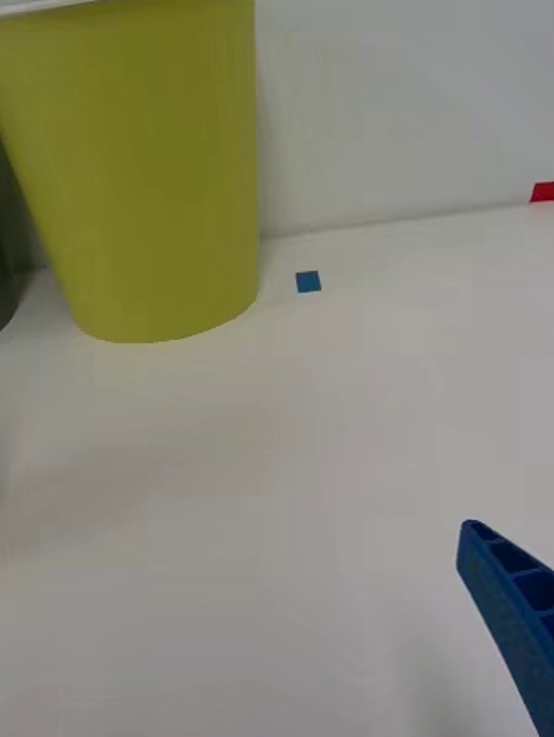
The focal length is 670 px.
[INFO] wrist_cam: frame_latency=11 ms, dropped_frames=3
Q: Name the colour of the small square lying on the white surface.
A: Blue
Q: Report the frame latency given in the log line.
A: 11 ms
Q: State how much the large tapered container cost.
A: The photo can't show what the container cost, so I can't tell.
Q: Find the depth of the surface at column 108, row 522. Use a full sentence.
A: The depth of the surface at column 108, row 522 is 335 mm.
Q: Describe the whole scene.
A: A large yellow-green tapered container stands on a white surface near a pale wall, with a small blue square just to its right. Part of a dark object shows at the left edge and a bit of red at the right edge. A blue ribbed finger, probably the gripper's, reaches in from the lower right.
